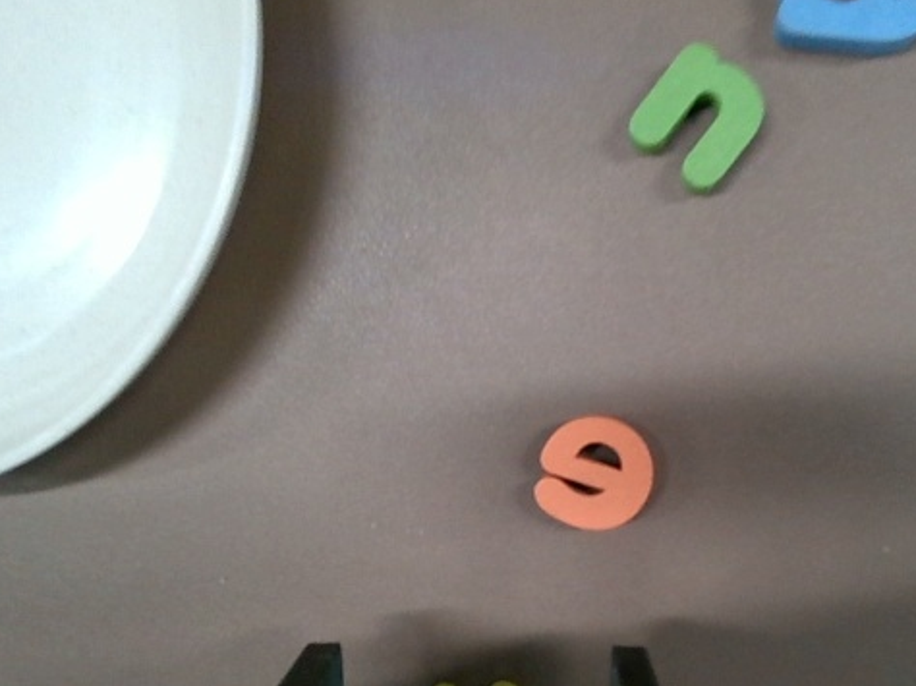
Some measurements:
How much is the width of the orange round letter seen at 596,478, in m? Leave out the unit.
0.026
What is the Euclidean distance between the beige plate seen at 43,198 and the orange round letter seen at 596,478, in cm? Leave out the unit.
14.8
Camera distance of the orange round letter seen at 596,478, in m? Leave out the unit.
0.167
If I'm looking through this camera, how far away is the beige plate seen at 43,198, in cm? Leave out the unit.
17.8
